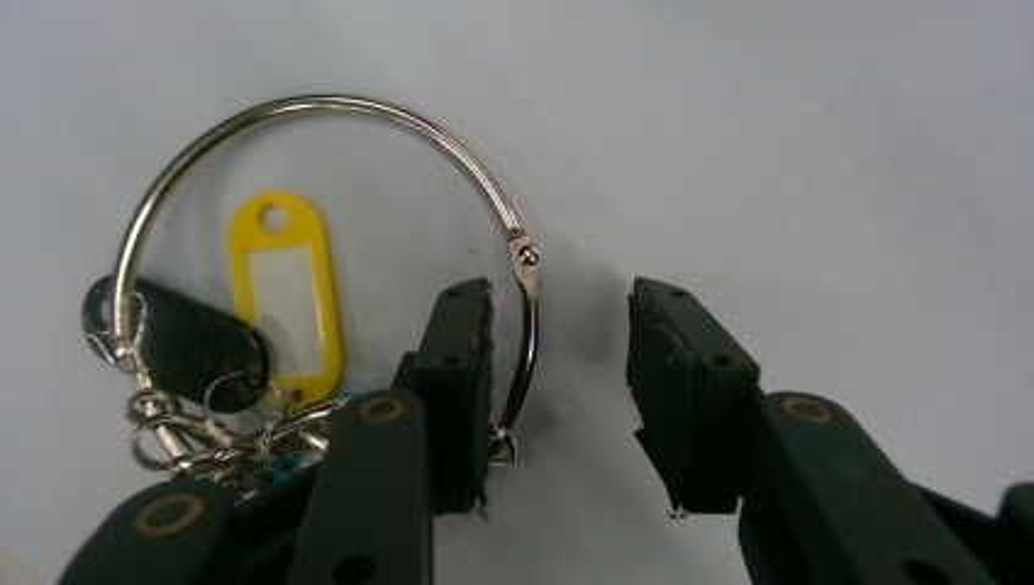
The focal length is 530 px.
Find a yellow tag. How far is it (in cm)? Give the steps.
Location: (274, 235)
Endpoints: (268, 192), (297, 385)
Size in pixels = √((297 − 268)² + (385 − 192)²) = 195 px
Real size ≈ 4.4 cm
Depth = focal length × real size / size in pixels = 530 × 4.4 / 195 = 12.0 cm
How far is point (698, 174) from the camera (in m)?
0.12
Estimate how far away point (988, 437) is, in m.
0.12
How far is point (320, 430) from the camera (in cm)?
9.6
